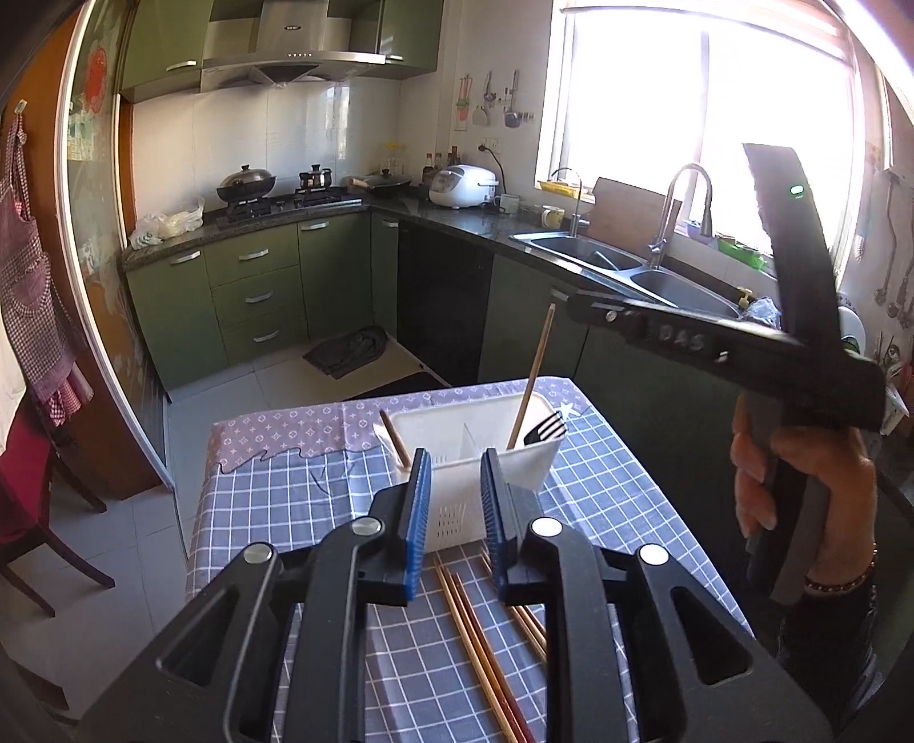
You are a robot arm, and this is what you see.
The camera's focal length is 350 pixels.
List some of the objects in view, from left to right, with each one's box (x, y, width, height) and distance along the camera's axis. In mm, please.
- black wok: [217, 165, 59, 38], 1280 mm
- white plastic basket: [375, 393, 189, 160], 313 mm
- white rice cooker: [429, 165, 69, 44], 1462 mm
- wooden chopstick: [480, 552, 67, 110], 265 mm
- stainless steel sink: [512, 233, 133, 38], 1122 mm
- wooden cutting board: [587, 178, 95, 81], 1171 mm
- silver faucet: [648, 162, 65, 107], 1016 mm

